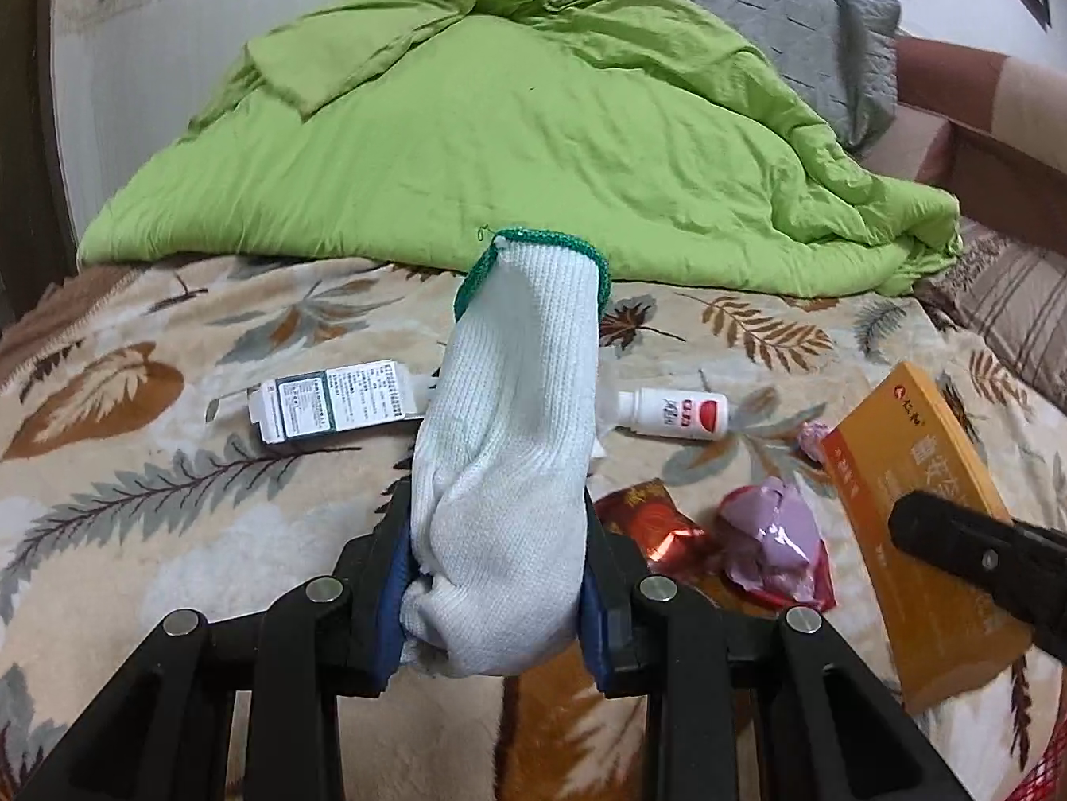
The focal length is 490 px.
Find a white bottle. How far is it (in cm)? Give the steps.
Pixel: (678, 414)
Opposite edges: (670, 437), (674, 389)
Apparent span = sqrt((674 - 670)^2 + (437 - 389)^2) = 48 px
Actual span ≈ 2.9 cm
Distance from the camera = focal length * actual span / apparent span = 490 * 2.9 / 48 = 29.6 cm
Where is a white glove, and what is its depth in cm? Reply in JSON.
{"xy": [511, 468], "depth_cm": 9.2}
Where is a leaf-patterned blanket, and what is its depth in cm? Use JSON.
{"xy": [122, 476], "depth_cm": 23.0}
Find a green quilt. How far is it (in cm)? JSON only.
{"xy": [511, 142], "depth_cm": 52.9}
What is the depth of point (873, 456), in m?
0.119
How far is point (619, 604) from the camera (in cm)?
7.5
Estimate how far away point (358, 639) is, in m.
0.069
